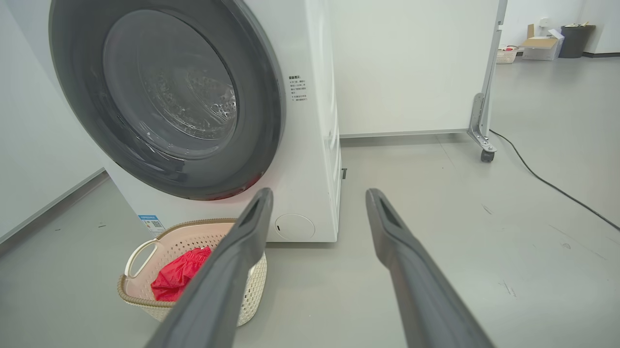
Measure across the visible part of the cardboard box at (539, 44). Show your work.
Real span: about 31.9 cm
Edge pixels: (525, 41), (560, 49)
Span in pixels = sqrt((560 - 525)^2 + (49 - 41)^2) = 36 px
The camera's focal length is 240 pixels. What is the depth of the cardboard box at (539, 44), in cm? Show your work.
Distance from the camera = focal length * real span / span in pixels = 240 * 31.9 / 36 = 212.7 cm
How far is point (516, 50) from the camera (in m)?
2.289
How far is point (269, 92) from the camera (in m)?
0.401
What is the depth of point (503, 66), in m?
2.146
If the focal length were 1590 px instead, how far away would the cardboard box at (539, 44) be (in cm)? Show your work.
Distance from the camera = focal length * real span / span in pixels = 1590 * 31.9 / 36 = 1408.9 cm
